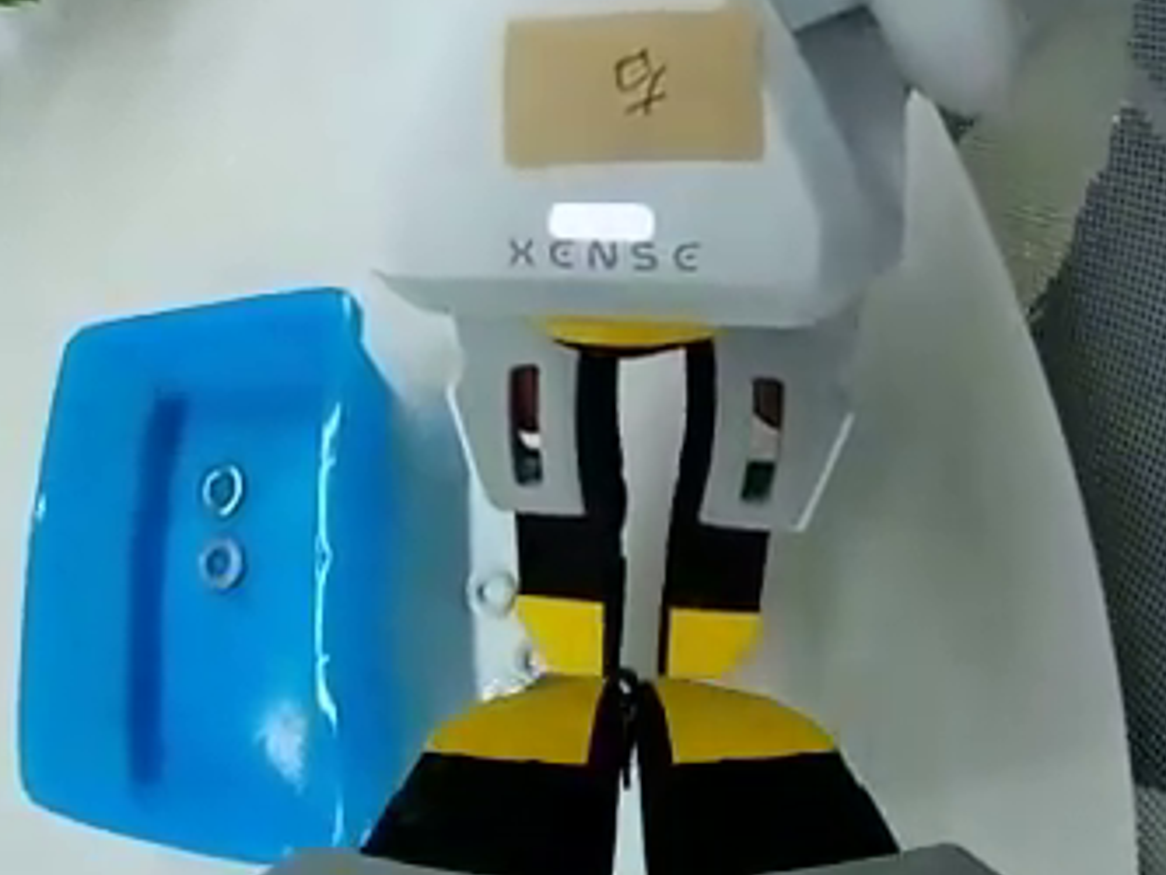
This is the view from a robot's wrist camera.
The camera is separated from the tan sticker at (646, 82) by 7 centimetres.
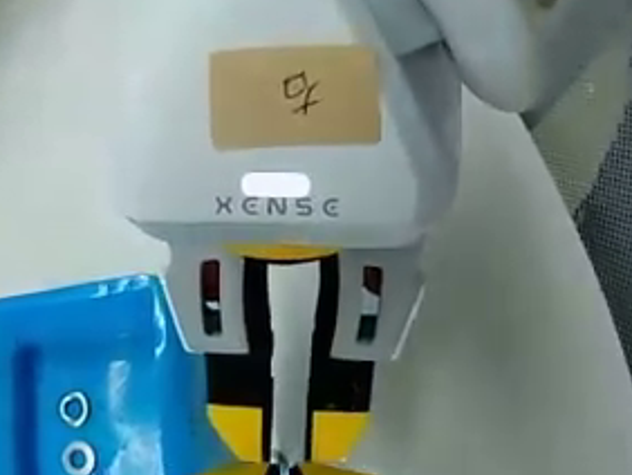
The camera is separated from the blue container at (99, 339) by 24 centimetres.
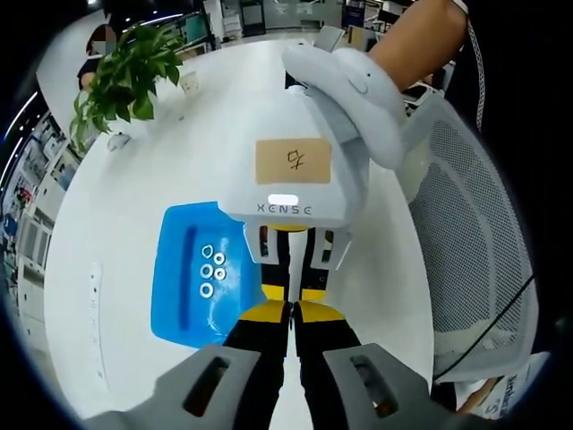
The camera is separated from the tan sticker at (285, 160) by 6 centimetres.
